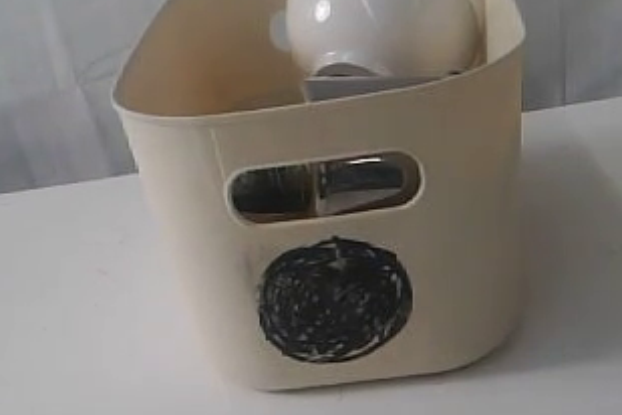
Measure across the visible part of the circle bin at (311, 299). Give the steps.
True span ≈ 15.7 cm
Edges: (149, 201), (519, 145)
Span in the image = √((519 - 149)² + (201 - 145)²) = 374 px
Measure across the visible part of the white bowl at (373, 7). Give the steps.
True span ≈ 10.2 cm
Edges: (286, 7), (473, 11)
Span in the image = √((473 - 286)² + (11 - 7)²) = 187 px
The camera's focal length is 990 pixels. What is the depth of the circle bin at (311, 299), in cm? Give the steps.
Depth = focal length · true span / span in the image = 990 · 15.7 / 374 = 41.6 cm
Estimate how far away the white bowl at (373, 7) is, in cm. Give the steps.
Depth = focal length · true span / span in the image = 990 · 10.2 / 187 = 54.0 cm
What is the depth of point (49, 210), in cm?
70.6
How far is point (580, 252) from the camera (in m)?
0.532
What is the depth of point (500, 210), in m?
0.421
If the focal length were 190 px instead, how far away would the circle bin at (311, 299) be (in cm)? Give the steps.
Depth = focal length · true span / span in the image = 190 · 15.7 / 374 = 8.0 cm
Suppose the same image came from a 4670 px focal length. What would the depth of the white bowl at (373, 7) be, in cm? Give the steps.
Depth = focal length · true span / span in the image = 4670 · 10.2 / 187 = 254.7 cm
